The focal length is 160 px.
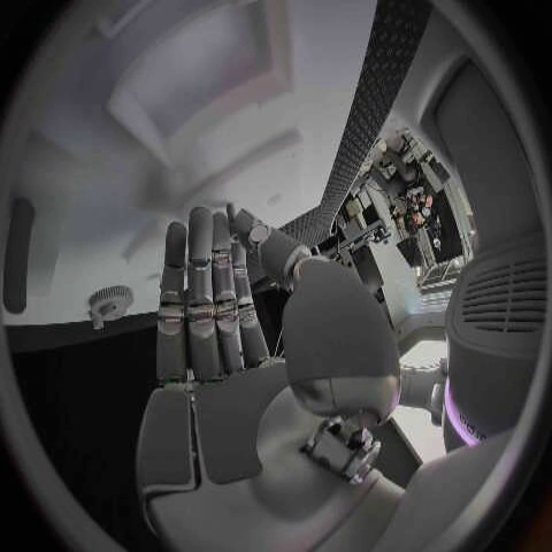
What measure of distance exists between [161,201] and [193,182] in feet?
0.09

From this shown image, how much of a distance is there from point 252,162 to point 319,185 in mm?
121

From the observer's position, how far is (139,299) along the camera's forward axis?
0.626 ft

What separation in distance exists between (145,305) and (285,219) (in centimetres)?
27.7

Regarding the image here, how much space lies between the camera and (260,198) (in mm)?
149

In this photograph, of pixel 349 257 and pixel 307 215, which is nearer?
pixel 307 215

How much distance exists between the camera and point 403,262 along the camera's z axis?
258.1 centimetres

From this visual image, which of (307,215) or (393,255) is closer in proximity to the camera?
(307,215)

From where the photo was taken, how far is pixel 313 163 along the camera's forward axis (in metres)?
0.14

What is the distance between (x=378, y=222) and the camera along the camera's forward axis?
1.11m

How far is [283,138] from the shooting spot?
3.81 inches

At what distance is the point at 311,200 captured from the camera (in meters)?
0.22

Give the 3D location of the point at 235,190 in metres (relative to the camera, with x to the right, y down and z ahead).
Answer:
(-0.031, -0.057, 0.120)

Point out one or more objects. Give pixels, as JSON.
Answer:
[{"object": "gear", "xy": [109, 301]}]

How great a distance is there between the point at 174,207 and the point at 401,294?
13.271 feet

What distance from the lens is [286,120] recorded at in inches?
3.30

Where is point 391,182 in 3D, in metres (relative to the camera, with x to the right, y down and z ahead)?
(1.859, -1.150, 1.800)

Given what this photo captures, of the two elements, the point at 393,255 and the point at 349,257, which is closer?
the point at 349,257
